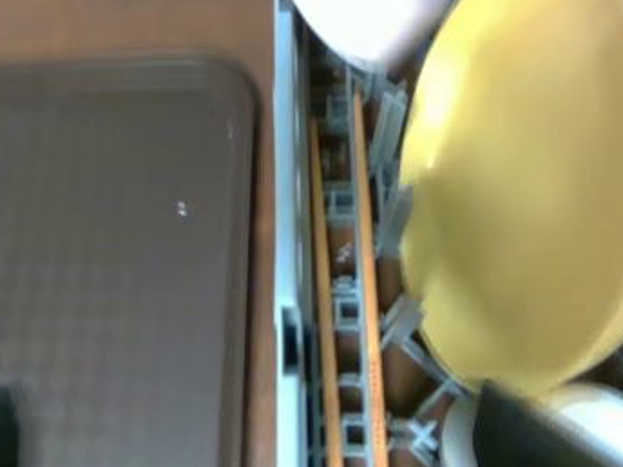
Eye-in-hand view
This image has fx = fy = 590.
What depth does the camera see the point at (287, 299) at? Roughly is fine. 26 cm
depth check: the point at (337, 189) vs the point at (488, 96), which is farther the point at (337, 189)
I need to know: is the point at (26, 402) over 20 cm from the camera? yes
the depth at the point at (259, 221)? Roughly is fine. 37 cm
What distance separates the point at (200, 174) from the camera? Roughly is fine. 38 cm
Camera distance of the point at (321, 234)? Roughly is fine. 35 cm
